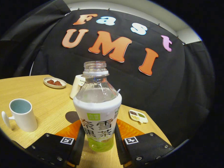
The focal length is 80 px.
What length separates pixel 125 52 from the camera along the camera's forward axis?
658 millimetres

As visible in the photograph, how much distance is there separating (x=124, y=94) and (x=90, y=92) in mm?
645

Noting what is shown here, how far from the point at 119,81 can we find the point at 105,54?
0.296m

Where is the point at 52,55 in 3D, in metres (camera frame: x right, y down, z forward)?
(-0.638, -0.373, 0.643)

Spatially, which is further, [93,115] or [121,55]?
[121,55]

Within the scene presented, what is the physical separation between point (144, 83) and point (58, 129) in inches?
28.39

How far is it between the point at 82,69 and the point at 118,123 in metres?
0.650

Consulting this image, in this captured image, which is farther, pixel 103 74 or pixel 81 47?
pixel 81 47

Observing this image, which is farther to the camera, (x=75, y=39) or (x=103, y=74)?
(x=75, y=39)

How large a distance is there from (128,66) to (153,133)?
654mm

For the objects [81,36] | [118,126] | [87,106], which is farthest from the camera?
[81,36]

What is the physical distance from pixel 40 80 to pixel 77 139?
581mm

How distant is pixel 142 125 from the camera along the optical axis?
405mm

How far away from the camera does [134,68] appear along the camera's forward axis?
67.6cm

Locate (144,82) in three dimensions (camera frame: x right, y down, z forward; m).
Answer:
(0.302, -0.021, 0.693)

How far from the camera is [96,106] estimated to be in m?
0.068

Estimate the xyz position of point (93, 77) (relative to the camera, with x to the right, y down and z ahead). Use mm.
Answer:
(-19, -8, 81)

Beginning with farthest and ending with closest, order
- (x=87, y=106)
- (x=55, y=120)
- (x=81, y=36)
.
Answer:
(x=81, y=36) → (x=55, y=120) → (x=87, y=106)

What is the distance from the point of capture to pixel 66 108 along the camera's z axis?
29.3 cm

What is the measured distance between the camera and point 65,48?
0.640 meters

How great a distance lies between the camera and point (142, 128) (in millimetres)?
363

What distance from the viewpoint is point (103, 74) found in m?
0.084

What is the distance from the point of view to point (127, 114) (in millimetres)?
491
